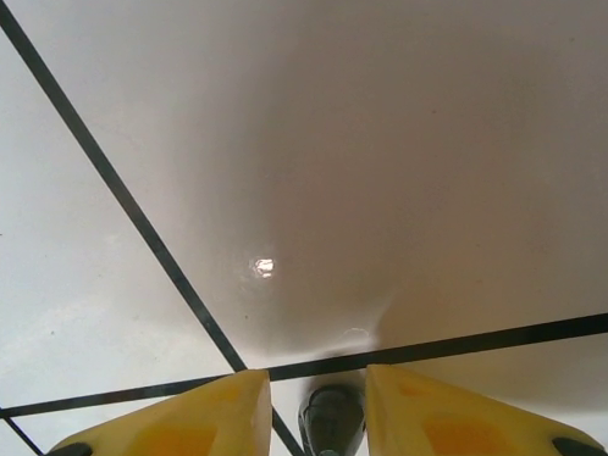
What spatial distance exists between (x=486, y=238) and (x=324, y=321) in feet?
0.116

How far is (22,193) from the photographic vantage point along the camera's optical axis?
0.333 ft

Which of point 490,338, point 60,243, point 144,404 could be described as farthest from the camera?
point 144,404

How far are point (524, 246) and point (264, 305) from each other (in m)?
0.050

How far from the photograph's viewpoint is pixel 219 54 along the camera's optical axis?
0.239 feet

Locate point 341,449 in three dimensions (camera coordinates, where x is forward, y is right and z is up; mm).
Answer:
(88, 7, -40)

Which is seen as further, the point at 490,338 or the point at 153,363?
the point at 153,363

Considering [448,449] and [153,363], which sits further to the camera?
[153,363]

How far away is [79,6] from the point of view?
7.6cm

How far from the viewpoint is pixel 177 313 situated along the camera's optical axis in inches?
4.19

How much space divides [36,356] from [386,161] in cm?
11.4

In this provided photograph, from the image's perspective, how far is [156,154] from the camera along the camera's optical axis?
86mm

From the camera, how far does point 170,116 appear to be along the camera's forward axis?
81 mm

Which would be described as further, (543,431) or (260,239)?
(260,239)

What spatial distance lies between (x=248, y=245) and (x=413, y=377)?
0.123 ft

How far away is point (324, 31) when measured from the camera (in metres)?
0.067

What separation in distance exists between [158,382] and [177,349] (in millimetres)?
16

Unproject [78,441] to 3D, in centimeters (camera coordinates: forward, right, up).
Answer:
(6.6, -3.1, -2.9)

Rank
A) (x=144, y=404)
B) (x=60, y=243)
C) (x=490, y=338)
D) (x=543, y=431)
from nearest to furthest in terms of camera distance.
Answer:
(x=543, y=431)
(x=490, y=338)
(x=60, y=243)
(x=144, y=404)

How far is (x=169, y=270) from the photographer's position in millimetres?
100

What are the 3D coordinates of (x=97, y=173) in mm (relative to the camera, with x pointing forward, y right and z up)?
(93, -40, 10)

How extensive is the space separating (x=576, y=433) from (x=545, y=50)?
0.166 feet

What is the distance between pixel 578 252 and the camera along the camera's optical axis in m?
0.073
